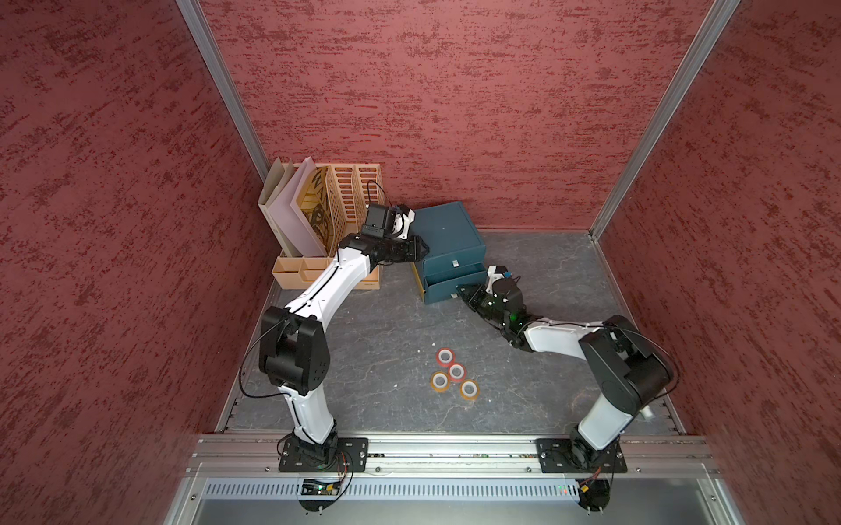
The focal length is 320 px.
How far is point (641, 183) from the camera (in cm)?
102.1
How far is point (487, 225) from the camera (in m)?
1.264
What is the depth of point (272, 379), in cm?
51.5
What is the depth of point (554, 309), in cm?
102.1
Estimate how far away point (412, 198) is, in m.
1.159
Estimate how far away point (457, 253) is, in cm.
86.8
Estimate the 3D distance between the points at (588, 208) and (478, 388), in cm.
78.8
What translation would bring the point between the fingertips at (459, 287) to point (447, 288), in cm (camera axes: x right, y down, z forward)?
-3.6, 0.3, -2.1
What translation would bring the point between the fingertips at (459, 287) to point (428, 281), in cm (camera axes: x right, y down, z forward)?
-9.0, -1.8, -1.8
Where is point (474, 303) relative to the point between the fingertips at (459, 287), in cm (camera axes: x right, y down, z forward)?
3.2, 3.5, -9.5
